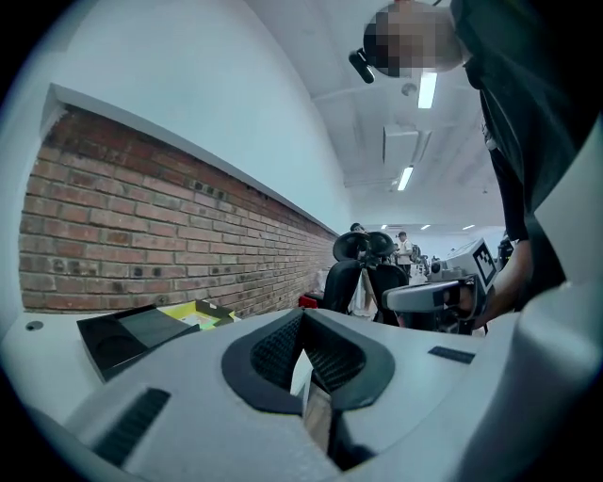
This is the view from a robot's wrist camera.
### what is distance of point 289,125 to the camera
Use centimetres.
Approximately 104.8 centimetres

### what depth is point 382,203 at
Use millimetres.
Approximately 3970 millimetres

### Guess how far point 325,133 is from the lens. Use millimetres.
Approximately 2040 millimetres

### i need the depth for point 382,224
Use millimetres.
Approximately 4015 millimetres

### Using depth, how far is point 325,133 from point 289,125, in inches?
Approximately 53.5 inches

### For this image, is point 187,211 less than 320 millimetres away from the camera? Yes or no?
No

